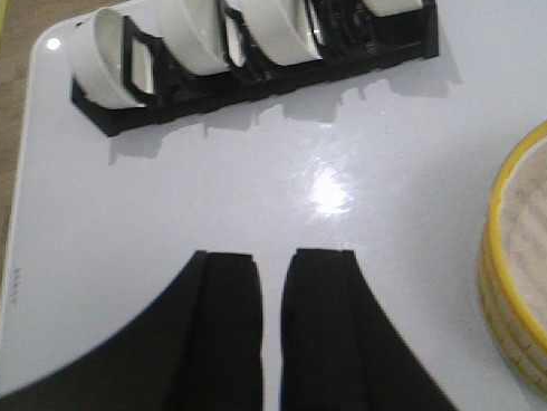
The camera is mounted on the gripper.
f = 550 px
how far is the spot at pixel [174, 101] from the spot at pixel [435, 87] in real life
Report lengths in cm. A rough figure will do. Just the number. 29
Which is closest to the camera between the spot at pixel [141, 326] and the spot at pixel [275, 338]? spot at pixel [141, 326]
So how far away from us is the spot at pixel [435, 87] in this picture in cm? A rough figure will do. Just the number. 57
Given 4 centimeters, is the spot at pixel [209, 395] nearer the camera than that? No
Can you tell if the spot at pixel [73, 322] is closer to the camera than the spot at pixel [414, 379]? No
